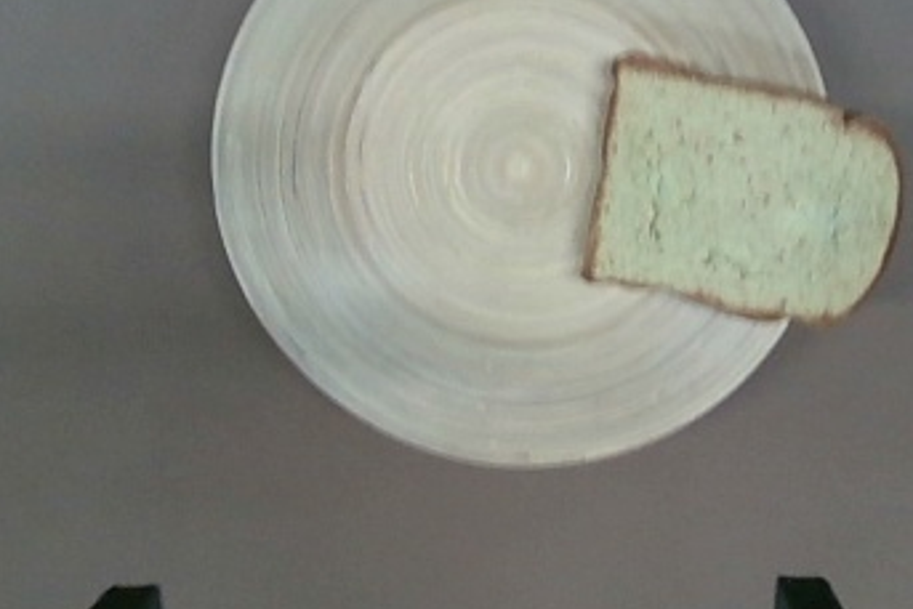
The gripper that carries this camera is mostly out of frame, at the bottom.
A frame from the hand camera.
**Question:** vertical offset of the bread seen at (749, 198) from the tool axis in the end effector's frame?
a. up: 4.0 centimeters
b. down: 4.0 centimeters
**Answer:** a. up: 4.0 centimeters

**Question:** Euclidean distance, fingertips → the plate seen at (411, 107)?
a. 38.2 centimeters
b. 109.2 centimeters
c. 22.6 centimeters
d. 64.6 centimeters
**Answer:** a. 38.2 centimeters

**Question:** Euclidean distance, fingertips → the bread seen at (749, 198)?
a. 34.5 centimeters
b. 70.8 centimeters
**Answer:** a. 34.5 centimeters

